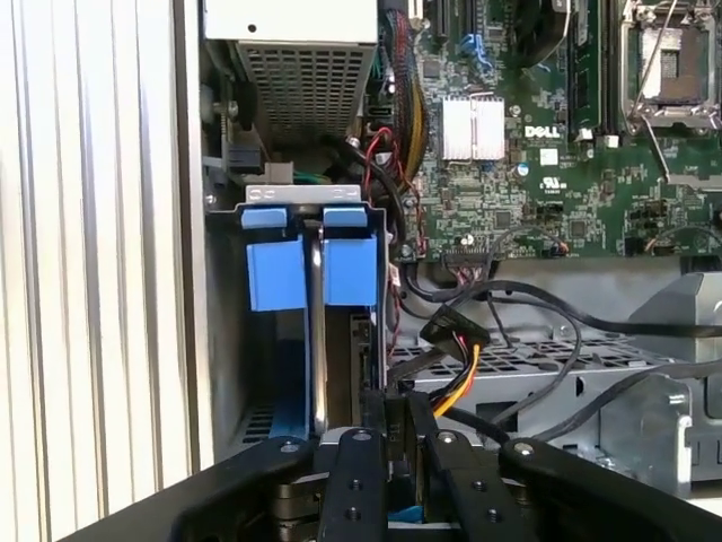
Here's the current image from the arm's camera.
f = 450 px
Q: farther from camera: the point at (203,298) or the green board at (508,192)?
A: The green board at (508,192).
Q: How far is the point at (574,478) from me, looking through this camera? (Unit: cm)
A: 9.3 centimeters.
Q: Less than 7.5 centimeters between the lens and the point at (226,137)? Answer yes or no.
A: No.
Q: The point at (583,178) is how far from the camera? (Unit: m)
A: 0.330 meters.
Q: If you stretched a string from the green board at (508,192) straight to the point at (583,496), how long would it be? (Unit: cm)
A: 26.4 centimeters.
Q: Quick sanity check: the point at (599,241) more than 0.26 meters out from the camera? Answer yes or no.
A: Yes.
